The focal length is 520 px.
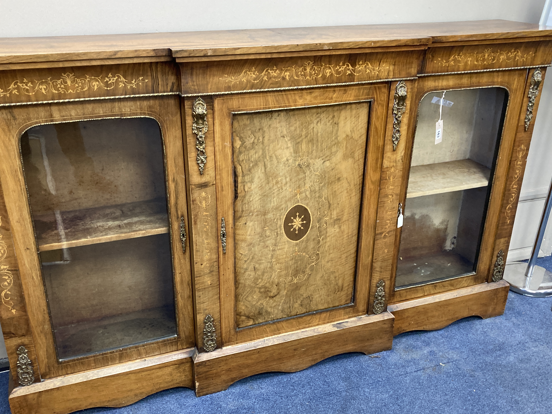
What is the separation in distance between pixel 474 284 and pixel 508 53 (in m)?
1.05

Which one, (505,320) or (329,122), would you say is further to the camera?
(505,320)

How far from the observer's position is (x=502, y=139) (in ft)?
7.32

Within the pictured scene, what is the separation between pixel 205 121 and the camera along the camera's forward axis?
1681mm

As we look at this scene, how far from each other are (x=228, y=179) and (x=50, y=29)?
0.80 m

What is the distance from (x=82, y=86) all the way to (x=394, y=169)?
3.79 ft

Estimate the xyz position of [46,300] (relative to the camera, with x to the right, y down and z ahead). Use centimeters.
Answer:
(-78, 32, 175)

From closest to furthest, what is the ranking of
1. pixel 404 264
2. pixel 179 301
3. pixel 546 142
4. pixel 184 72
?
pixel 184 72 → pixel 179 301 → pixel 404 264 → pixel 546 142

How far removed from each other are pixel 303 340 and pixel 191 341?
1.49 ft

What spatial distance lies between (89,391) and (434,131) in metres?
1.68

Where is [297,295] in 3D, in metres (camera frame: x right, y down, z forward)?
(0.09, 0.35, 2.07)

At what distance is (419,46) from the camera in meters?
1.83

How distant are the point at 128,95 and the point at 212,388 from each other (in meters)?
1.15

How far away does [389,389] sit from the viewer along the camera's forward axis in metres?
2.09

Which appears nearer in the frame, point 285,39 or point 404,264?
point 285,39

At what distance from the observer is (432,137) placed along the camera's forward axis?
7.19 ft

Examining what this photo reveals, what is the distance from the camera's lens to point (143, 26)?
1.91m

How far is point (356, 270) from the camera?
7.05 feet

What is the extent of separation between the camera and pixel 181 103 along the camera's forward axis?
1.66 m

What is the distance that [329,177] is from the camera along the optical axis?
1.95 m

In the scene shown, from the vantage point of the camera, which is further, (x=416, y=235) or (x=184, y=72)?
(x=416, y=235)

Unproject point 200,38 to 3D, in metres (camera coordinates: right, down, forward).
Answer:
(-0.25, -0.57, 1.79)

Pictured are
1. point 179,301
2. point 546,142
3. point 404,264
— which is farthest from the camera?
point 546,142
